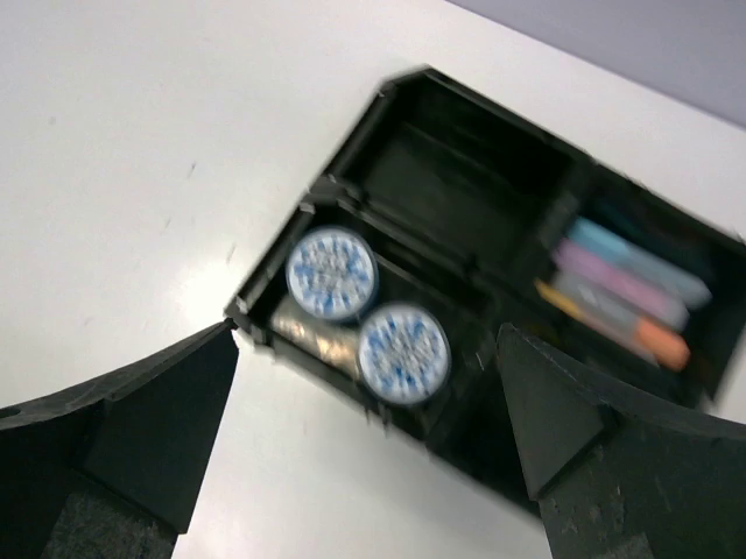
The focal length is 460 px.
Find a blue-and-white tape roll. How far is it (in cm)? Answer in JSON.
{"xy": [332, 270], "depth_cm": 31.8}
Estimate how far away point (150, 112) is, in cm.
42.1
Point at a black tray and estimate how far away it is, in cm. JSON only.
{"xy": [462, 195], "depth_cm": 40.6}
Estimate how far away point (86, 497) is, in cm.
7.6
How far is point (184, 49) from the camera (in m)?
0.43
